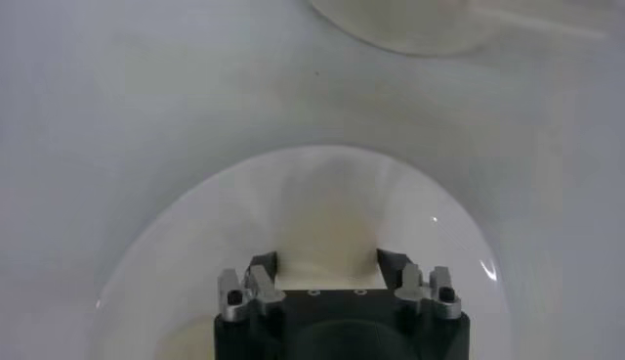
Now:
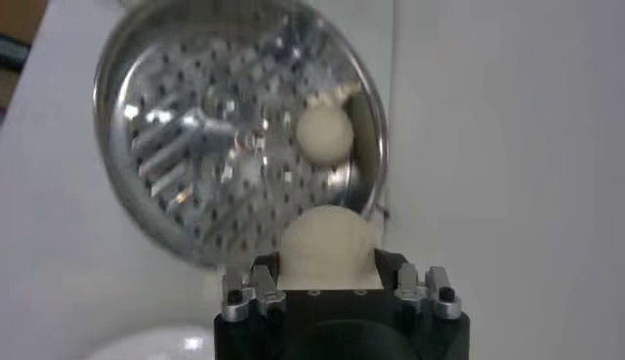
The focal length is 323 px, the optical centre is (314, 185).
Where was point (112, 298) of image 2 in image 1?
[239, 107]
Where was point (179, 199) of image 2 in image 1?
out of view
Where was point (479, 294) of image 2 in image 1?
out of view
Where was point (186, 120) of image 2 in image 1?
out of view
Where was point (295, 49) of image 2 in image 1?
out of view
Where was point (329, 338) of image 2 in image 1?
on the gripper
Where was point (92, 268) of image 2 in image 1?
[201, 52]
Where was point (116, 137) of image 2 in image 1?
out of view
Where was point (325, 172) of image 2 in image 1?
out of view
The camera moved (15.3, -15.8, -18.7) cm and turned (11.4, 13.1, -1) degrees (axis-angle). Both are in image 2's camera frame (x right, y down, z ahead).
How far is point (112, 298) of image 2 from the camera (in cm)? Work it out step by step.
Same point in image 1: (239, 107)
Lens distortion: small
Without the rotation = (239, 107) rotated by (-11.4, -13.1, 1) degrees = (160, 167)
Shift in y = 167 - 298 = -131 px
Pixels from centre = 167 - 185 = -18 px
Depth = (focal length * move down - pixels from centre * move ahead) / shift = (323 * (-15.8) - (-18) * (-18.7)) / (-131) = (-5103.4 - 336.6) / (-131) = -5440 / (-131) = 41.5 cm
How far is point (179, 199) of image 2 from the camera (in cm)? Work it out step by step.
Same point in image 1: out of view, so can't triangulate
Depth ≈ 33.2 cm
